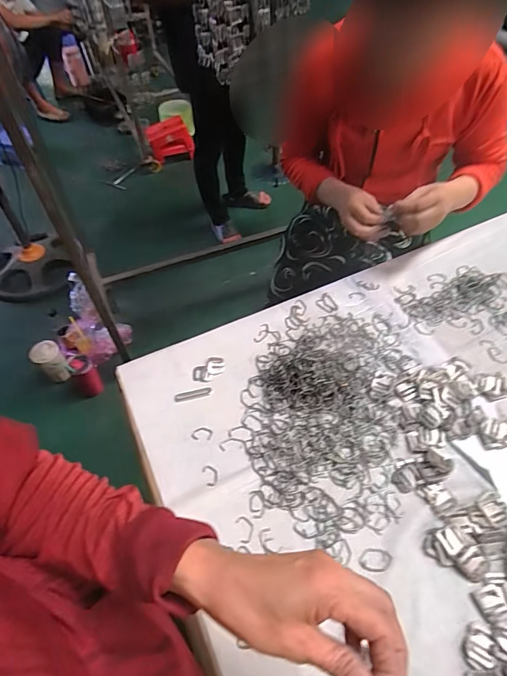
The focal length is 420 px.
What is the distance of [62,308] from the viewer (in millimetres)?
1777

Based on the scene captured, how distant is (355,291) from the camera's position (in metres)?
0.791

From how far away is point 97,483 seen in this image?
1.064 ft

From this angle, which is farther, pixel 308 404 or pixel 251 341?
pixel 251 341

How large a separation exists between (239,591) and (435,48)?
0.799 meters

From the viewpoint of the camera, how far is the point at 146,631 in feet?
1.138

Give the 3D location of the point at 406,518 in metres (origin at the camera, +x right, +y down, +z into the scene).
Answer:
(0.196, 0.231, 0.533)

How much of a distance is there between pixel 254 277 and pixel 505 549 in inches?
61.99

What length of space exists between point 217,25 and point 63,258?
132.0 cm

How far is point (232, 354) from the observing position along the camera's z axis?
0.702 meters

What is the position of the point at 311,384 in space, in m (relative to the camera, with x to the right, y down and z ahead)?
(0.088, 0.071, 0.626)

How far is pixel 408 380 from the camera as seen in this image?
25.53 inches

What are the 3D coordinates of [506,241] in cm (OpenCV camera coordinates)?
(53.0, -20.3, 87.0)

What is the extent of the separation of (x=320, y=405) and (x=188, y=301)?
1454mm

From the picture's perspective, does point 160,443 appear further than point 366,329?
No

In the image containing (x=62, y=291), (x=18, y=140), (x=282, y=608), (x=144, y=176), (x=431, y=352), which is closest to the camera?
(x=282, y=608)

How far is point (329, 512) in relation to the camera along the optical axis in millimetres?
542

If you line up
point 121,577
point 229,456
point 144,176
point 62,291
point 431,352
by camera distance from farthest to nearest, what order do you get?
point 144,176 > point 62,291 > point 431,352 > point 229,456 > point 121,577

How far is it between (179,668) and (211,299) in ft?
5.579

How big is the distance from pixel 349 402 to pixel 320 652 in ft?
1.359

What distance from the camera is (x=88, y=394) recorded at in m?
1.579

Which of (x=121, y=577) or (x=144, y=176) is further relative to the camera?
(x=144, y=176)

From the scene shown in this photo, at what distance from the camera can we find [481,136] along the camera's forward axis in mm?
810
